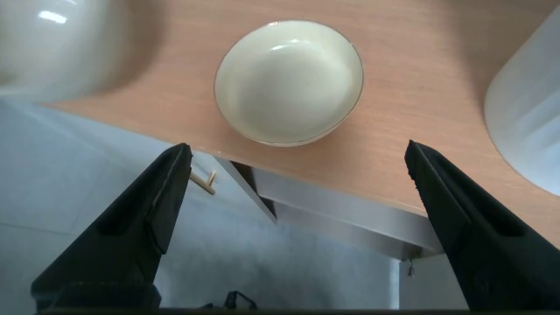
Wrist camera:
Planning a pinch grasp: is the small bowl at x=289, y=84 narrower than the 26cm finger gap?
yes
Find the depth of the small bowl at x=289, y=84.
311mm
